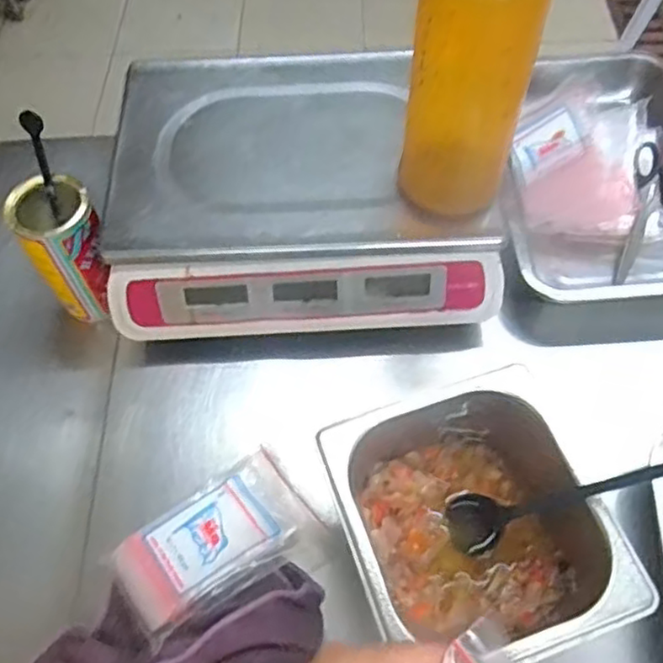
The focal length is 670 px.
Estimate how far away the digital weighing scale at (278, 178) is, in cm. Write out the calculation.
Opposite edges: (103, 212), (501, 212)
True span ≈ 36.2 cm
Apparent span = 501 - 103 = 398 px
Distance from the camera = focal length × true span / apparent span = 670 × 36.2 / 398 = 60.9 cm
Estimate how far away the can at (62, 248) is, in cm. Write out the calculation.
Opposite edges: (19, 183), (106, 316)
True span ≈ 15.0 cm
Apparent span = √((106 - 19)² + (316 - 183)²) = 159 px
Distance from the camera = focal length × true span / apparent span = 670 × 15.0 / 159 = 63.2 cm
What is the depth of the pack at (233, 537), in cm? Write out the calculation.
Opposite edges: (124, 596), (306, 501)
True span ≈ 15.4 cm
Apparent span = √((306 - 124)² + (596 - 501)²) = 205 px
Distance from the camera = focal length × true span / apparent span = 670 × 15.4 / 205 = 50.3 cm
